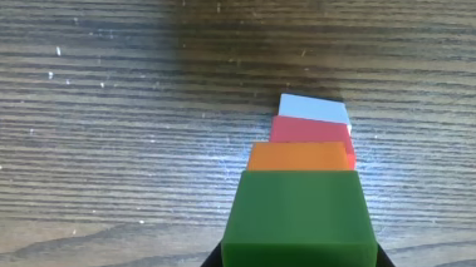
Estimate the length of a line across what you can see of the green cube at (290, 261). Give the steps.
Physical size ≈ 2.7 cm
Edge pixels: (224, 261), (374, 261)
Size in the image = 374 − 224 = 150 px
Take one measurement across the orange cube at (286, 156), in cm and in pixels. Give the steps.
Physical size ≈ 2.4 cm
Edge pixels: (250, 156), (347, 156)
Size in the image = 347 − 250 = 97 px
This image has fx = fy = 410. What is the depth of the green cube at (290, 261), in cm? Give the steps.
Distance from the camera = focal length × physical size / size in the image = 410 × 2.7 / 150 = 7.4 cm
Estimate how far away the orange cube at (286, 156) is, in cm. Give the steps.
Distance from the camera = focal length × physical size / size in the image = 410 × 2.4 / 97 = 10.1 cm
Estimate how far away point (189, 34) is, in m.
0.16
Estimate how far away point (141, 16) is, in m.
0.15
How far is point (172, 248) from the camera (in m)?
0.19
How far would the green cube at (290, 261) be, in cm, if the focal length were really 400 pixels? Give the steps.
Distance from the camera = focal length × physical size / size in the image = 400 × 2.7 / 150 = 7.2 cm
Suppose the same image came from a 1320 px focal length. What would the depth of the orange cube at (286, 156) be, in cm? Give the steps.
Distance from the camera = focal length × physical size / size in the image = 1320 × 2.4 / 97 = 32.7 cm
